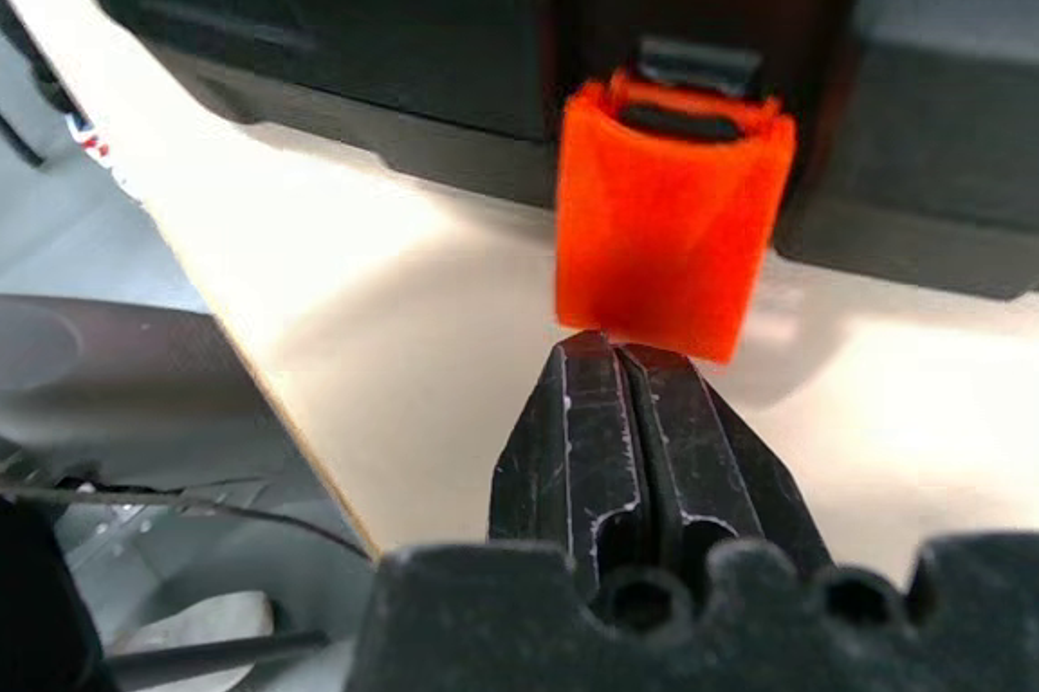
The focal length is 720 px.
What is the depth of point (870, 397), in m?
0.117
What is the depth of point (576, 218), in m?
0.100
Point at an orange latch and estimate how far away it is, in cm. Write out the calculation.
Position in the image: (671, 217)
Endpoints: (558, 196), (769, 234)
Apparent span = sqrt((769 - 558)^2 + (234 - 196)^2) = 214 px
True span ≈ 2.8 cm
Distance from the camera = focal length * true span / apparent span = 720 * 2.8 / 214 = 9.4 cm
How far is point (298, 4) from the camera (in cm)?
9.5
